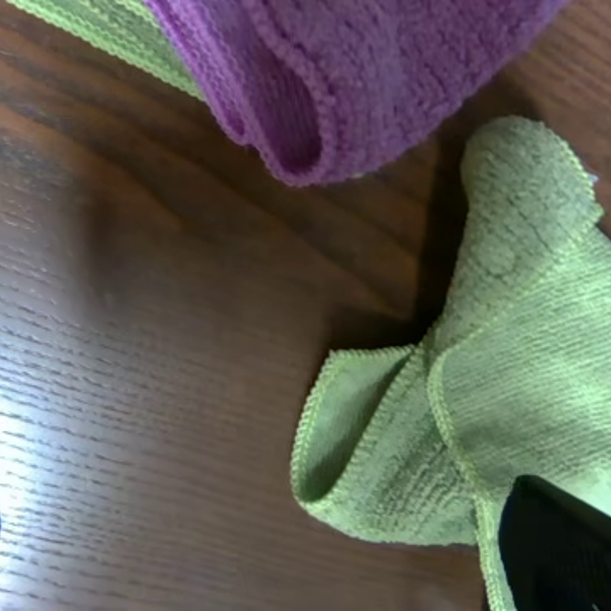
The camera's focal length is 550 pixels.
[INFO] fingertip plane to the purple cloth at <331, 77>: 5 cm
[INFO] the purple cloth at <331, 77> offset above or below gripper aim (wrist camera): up by 7 cm
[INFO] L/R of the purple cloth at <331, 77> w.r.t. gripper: right
